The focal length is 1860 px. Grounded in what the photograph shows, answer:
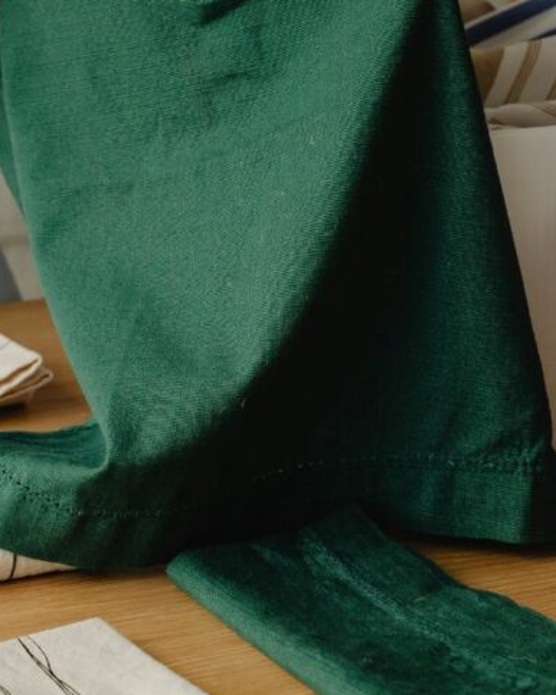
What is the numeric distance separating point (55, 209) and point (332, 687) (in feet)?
0.91

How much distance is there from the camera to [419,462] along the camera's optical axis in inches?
30.2

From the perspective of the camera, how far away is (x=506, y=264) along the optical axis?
0.74m

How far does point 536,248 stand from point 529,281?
2cm

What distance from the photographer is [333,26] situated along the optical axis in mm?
747

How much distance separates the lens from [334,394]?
2.51 feet

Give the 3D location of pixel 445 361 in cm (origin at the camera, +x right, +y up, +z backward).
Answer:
(7, -1, -76)

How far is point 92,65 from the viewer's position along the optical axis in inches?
31.9

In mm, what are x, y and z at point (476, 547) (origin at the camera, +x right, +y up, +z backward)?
(82, -83, -776)

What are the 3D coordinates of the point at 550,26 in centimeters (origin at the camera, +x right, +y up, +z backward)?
(15, 18, -104)

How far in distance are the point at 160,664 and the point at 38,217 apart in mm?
243

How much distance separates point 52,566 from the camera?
0.75 m

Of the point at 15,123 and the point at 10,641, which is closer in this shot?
the point at 10,641

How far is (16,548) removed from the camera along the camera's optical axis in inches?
28.9

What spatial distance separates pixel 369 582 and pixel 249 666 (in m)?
0.07

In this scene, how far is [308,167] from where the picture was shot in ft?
2.38

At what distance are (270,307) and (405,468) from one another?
10 centimetres

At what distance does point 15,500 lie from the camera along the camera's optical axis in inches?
28.6

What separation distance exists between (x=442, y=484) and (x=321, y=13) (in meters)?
0.20
